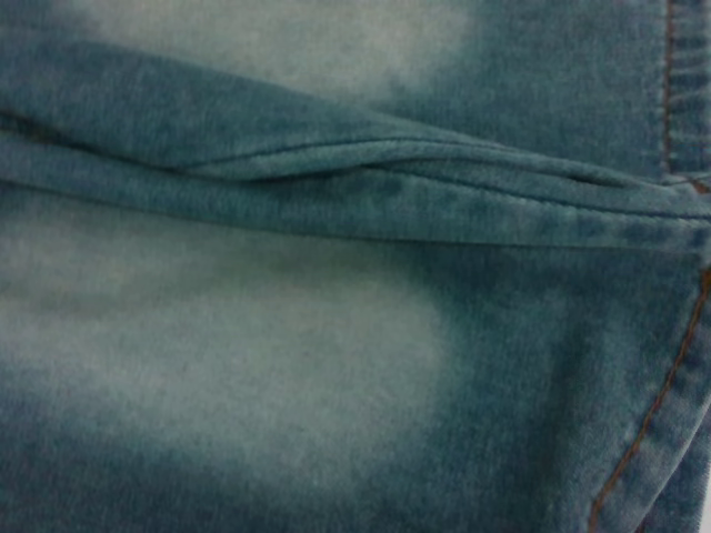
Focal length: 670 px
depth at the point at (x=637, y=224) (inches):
7.6
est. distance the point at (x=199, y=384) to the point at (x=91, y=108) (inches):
4.1
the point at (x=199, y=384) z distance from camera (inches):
8.7
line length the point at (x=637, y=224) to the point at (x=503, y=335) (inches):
2.0
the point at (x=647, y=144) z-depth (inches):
9.1
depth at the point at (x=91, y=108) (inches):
9.3
